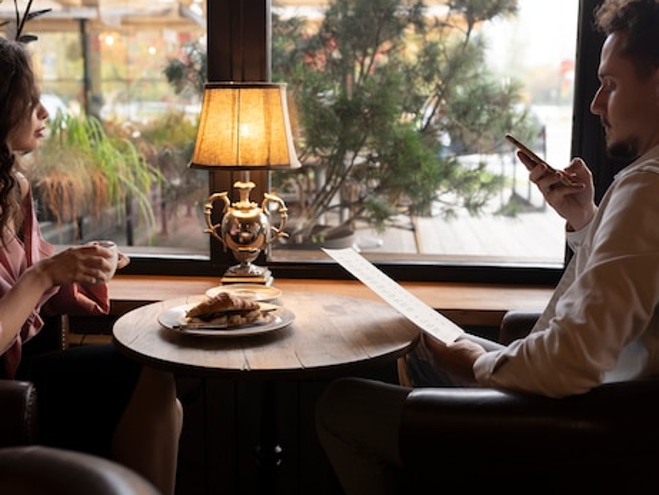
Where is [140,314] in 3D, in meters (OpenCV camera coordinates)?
(-0.48, 0.17, 2.06)

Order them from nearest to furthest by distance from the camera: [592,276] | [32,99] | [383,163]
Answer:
[592,276] → [32,99] → [383,163]

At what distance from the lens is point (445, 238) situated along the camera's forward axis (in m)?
2.83

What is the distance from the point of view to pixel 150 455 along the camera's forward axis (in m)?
1.95

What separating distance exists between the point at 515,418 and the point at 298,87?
1.67 meters

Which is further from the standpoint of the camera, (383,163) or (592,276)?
(383,163)

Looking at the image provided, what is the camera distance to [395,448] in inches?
60.0

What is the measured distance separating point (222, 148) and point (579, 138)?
1188 mm

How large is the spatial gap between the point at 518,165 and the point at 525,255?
312mm

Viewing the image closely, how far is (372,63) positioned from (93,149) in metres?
1.03

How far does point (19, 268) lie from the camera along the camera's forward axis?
1901 millimetres

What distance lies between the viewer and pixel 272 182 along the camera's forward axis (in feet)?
9.20

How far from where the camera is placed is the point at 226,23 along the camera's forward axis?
2689 millimetres

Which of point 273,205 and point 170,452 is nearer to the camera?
point 170,452

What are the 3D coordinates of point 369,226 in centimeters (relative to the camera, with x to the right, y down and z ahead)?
(14, -7, 283)

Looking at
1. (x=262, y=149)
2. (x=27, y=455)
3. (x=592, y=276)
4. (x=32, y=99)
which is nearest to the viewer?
(x=27, y=455)

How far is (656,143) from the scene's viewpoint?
1623 millimetres

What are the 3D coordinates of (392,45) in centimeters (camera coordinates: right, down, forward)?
(21, -67, 270)

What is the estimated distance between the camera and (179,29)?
277 cm

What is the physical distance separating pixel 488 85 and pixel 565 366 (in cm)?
154

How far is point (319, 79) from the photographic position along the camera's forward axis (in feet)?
8.98

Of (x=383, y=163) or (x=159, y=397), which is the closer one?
(x=159, y=397)

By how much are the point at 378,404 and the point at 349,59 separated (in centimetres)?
149
